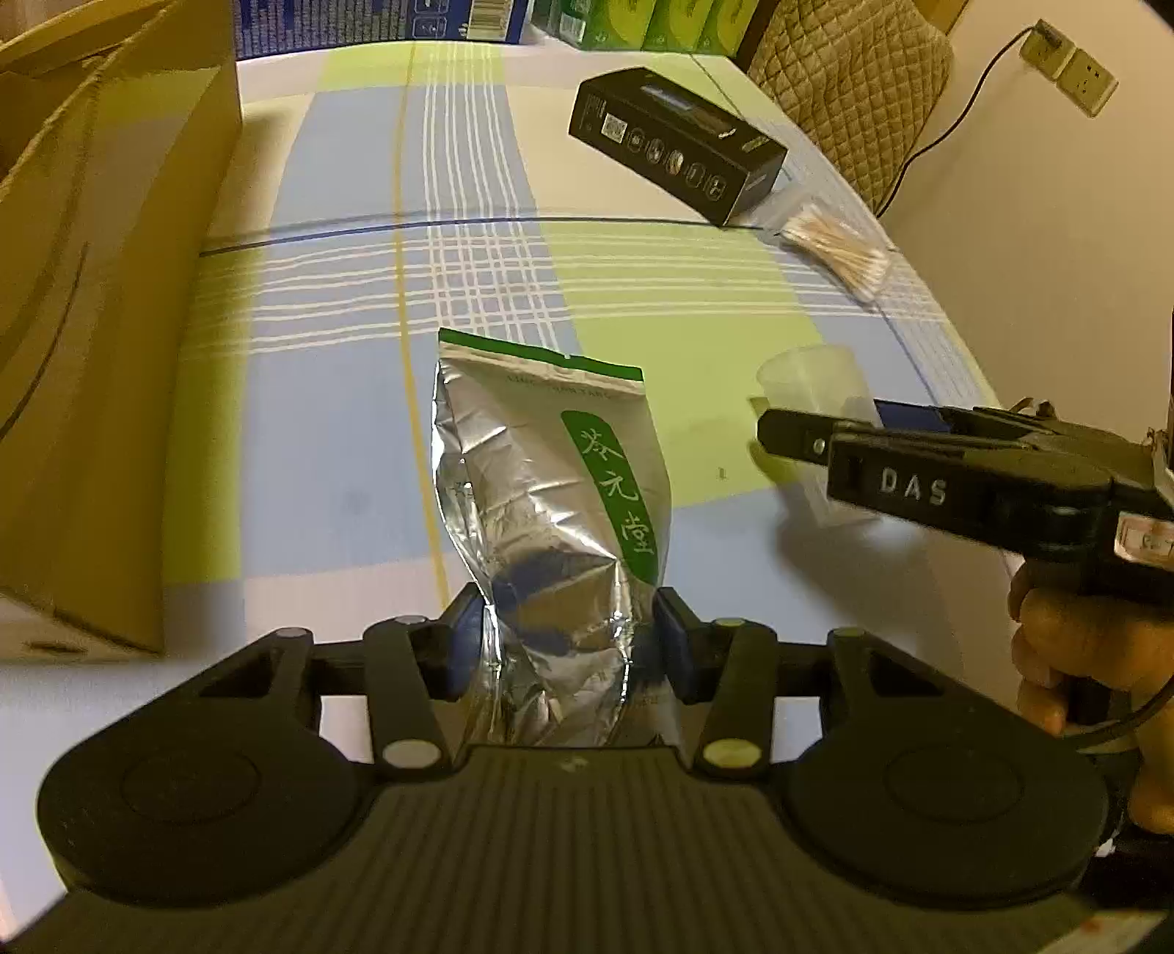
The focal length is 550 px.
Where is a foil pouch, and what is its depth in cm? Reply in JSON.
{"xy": [548, 465], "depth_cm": 14.5}
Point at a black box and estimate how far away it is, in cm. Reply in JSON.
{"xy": [703, 153], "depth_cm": 28.3}
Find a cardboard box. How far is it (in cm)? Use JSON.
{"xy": [679, 21], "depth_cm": 42.8}
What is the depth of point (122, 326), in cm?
13.2
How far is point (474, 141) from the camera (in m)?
0.30
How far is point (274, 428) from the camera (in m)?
0.19
